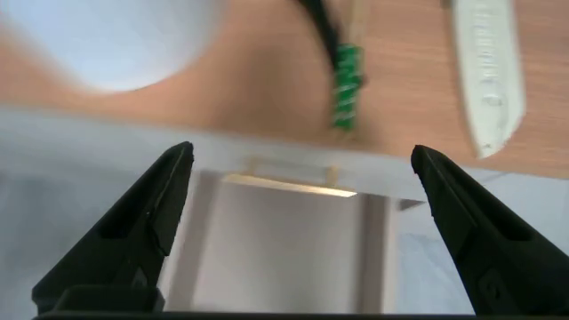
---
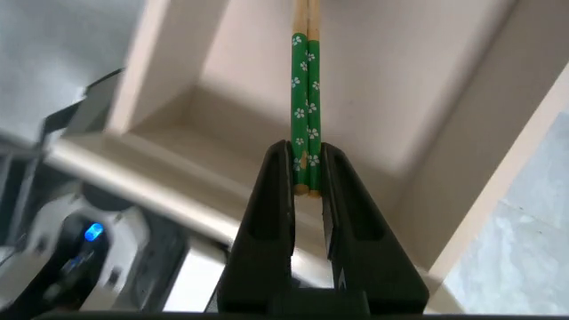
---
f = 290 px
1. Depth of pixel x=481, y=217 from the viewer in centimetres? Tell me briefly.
I'd say 25.5 cm.
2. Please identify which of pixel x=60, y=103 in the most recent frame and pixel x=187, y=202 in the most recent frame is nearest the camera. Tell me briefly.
Pixel x=187, y=202 in the most recent frame, it seems.
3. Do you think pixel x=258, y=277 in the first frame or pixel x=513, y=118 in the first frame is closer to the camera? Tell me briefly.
Looks like pixel x=513, y=118 in the first frame.
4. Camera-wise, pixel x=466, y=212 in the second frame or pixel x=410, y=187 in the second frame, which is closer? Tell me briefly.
Pretty sure it's pixel x=466, y=212 in the second frame.
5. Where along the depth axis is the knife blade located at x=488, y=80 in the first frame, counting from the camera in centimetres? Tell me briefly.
I'd estimate 21.0 cm.
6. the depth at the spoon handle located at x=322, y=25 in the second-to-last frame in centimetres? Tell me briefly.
It's 22.3 cm away.
